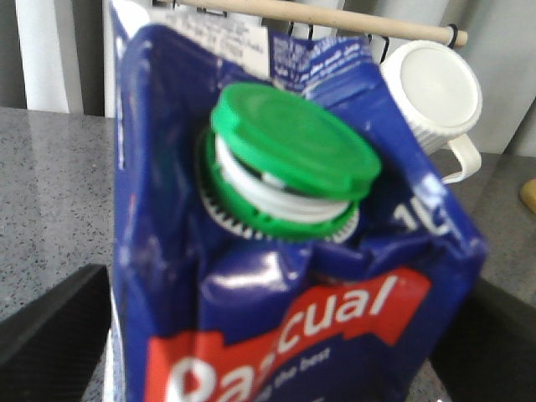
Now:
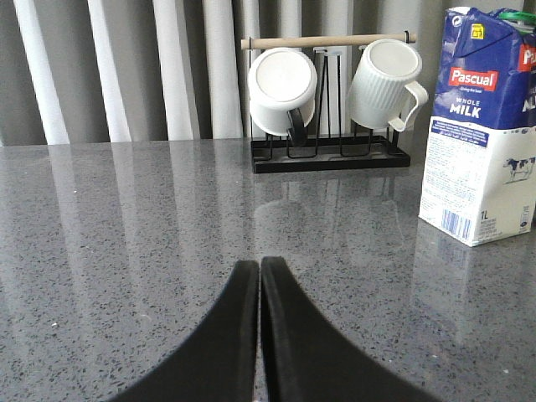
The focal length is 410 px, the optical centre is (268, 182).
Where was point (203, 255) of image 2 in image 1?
out of view
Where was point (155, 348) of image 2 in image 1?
out of view
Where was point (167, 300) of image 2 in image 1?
out of view
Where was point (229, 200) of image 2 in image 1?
hidden
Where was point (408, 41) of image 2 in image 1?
[453, 44]
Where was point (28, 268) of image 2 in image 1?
out of view
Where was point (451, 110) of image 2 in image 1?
out of view
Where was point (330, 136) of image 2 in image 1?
hidden
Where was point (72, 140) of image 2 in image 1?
out of view
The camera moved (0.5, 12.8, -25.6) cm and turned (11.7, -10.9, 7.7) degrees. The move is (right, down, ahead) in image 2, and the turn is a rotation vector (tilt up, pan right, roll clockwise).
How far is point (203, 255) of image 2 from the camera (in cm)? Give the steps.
Match in image 1: out of view, so can't triangulate
Depth ≈ 37.4 cm
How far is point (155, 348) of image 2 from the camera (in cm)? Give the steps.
Match in image 1: out of view, so can't triangulate
Depth ≈ 27.0 cm
